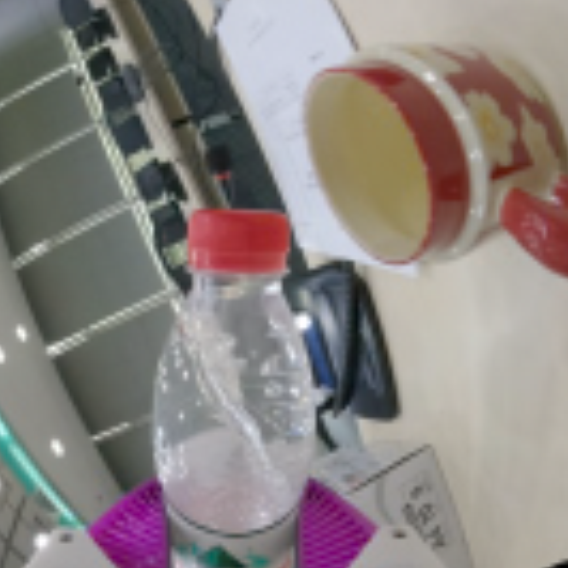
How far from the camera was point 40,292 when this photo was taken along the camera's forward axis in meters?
4.346

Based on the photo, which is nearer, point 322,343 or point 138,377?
point 322,343

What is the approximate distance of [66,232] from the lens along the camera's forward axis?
4.446 meters

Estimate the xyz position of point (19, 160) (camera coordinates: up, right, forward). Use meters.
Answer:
(1.982, -3.741, 4.223)

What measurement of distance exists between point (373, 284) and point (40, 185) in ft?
17.919

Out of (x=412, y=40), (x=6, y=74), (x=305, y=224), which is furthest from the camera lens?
(x=6, y=74)

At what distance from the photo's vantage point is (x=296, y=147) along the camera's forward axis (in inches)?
14.01

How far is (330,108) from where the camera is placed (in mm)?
131

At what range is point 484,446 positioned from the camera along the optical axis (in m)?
0.262

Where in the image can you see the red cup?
(429, 147)

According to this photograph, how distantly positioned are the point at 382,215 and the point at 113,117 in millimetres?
5344

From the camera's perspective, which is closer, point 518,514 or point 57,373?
point 518,514

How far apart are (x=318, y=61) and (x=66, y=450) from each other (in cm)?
458.4

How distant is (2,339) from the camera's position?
317.6 cm

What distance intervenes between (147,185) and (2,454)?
3.520 m

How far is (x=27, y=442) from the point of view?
2.769 meters

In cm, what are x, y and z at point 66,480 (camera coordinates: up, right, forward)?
(-208.2, -231.2, 310.1)

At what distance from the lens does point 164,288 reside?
477.6cm
